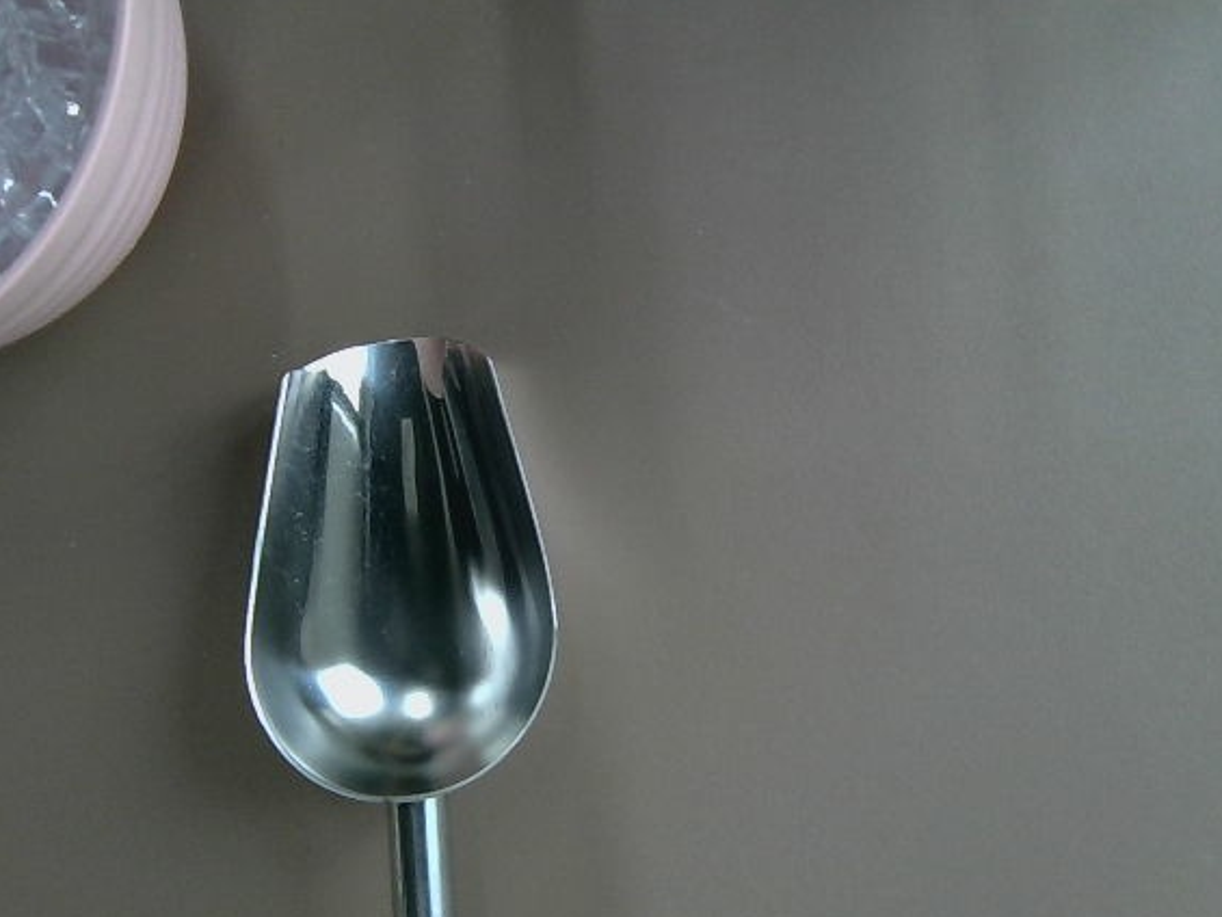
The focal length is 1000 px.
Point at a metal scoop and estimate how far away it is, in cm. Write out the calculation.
Position in the image: (399, 604)
Edges: (249, 685), (546, 685)
Span in the image = 546 − 249 = 297 px
Actual span ≈ 9.3 cm
Depth = focal length × actual span ÷ span in the image = 1000 × 9.3 ÷ 297 = 31.3 cm
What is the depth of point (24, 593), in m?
0.357
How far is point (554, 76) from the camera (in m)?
0.333
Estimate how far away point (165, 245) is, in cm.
34.8
